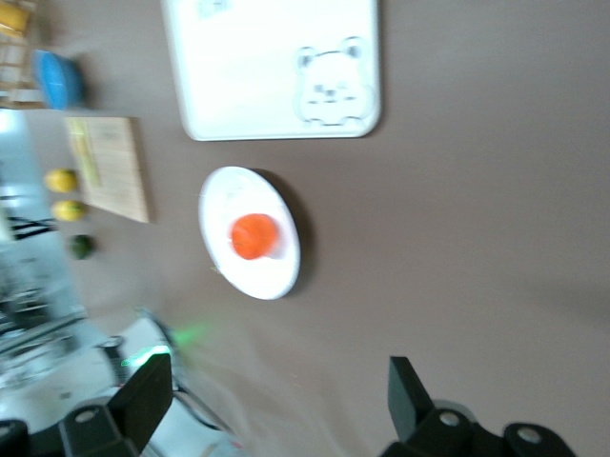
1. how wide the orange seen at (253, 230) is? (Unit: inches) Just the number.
2.9
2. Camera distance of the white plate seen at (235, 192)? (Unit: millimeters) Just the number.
613
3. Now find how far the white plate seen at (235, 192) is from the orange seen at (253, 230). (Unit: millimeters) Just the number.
94
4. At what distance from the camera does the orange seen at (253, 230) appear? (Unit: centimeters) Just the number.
55.4
